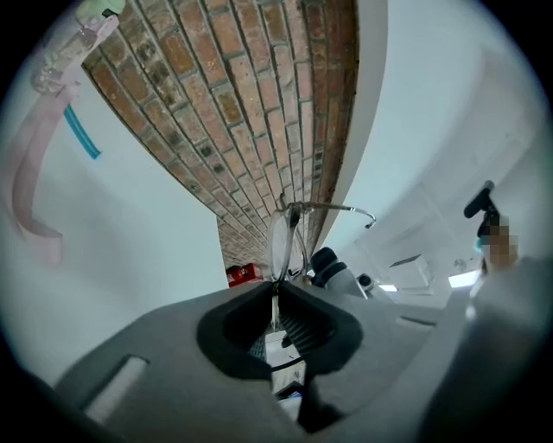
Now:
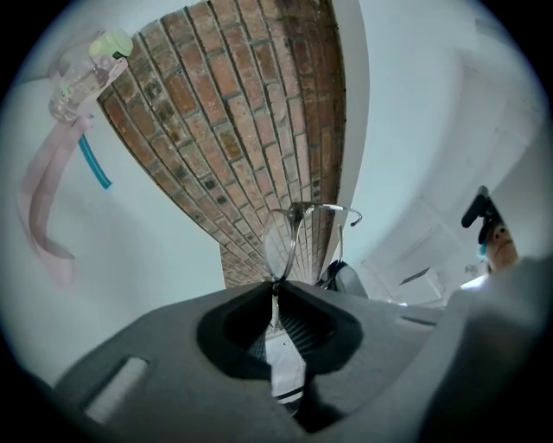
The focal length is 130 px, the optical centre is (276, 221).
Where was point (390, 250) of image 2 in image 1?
[384, 232]
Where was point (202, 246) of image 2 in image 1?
[198, 217]
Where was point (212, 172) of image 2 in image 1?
[208, 138]
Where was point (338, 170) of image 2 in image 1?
[342, 145]
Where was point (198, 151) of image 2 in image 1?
[194, 115]
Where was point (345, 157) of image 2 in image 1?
[351, 131]
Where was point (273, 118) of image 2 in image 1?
[278, 81]
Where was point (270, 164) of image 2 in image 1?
[272, 131]
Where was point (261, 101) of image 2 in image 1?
[266, 63]
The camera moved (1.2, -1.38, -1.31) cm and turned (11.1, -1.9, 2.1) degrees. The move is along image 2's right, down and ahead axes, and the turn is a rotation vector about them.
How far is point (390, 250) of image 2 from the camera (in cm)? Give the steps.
Same point in image 1: (384, 232)
Lens distortion: too large to triangulate
Depth by eye ~ 183.6 cm
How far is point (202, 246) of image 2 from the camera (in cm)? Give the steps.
Same point in image 1: (198, 217)
Lens distortion: too large to triangulate
Depth by eye ~ 48.2 cm
